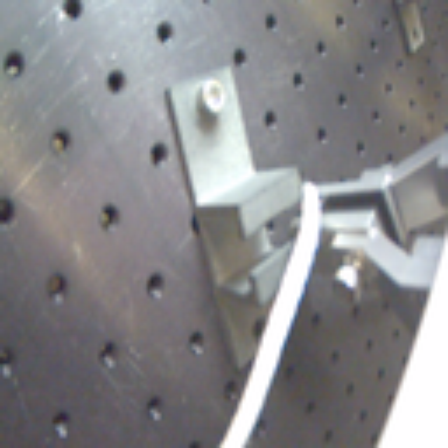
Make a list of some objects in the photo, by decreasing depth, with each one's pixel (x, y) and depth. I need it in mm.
- silver metal bracket: [411, 22]; 233 mm
- metal screw: [211, 99]; 130 mm
- silver metal bracket: [232, 201]; 117 mm

